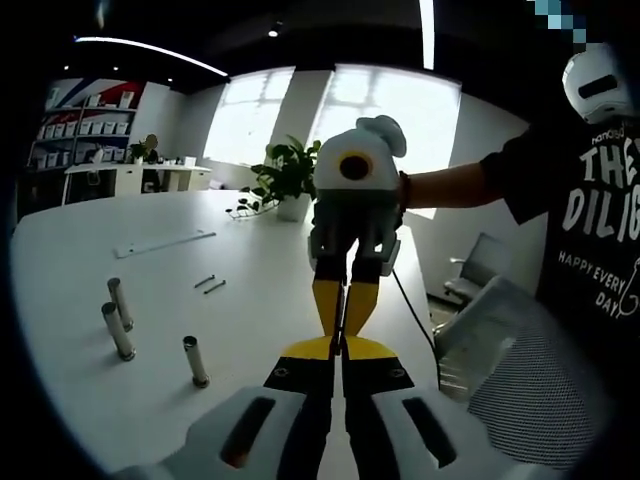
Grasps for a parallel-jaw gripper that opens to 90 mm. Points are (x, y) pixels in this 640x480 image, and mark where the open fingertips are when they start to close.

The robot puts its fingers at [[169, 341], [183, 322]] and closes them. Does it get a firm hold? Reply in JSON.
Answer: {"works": false, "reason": "misses"}

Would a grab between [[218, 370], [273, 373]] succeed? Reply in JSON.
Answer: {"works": false, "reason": "misses"}

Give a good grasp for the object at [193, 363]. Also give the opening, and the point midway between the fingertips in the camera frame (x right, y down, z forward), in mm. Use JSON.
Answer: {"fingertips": [[177, 364], [213, 360]], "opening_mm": 37, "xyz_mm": [-126, 109, 140]}

